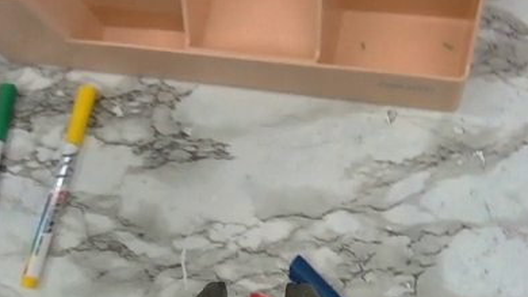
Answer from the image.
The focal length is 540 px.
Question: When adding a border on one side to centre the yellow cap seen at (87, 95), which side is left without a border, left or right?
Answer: Right.

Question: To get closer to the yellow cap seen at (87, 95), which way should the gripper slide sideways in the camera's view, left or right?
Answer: Left.

